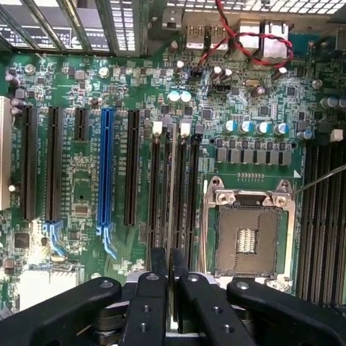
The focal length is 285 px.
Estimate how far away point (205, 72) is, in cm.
22.3
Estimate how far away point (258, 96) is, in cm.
22.4
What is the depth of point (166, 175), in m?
0.225
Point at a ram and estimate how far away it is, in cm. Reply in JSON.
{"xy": [171, 189], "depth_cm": 22.4}
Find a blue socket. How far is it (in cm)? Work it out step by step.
Location: (106, 166)
Endpoints: (104, 228), (107, 107)
Span in the image = √((107 − 104)² + (228 − 107)²) = 121 px
Real span ≈ 9.1 cm
Depth = focal length × real span ÷ span in the image = 285 × 9.1 ÷ 121 = 21.4 cm
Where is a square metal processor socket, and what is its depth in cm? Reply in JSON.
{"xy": [249, 230], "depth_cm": 22.9}
